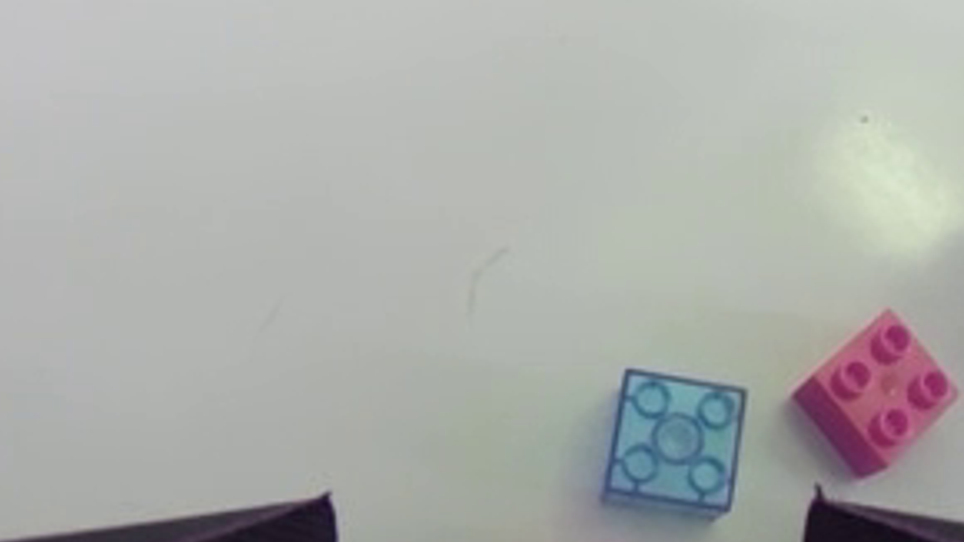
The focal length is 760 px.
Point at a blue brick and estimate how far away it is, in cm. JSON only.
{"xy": [676, 413], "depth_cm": 18.0}
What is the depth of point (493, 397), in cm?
20.2
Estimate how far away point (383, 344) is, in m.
0.207
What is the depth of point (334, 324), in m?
0.210
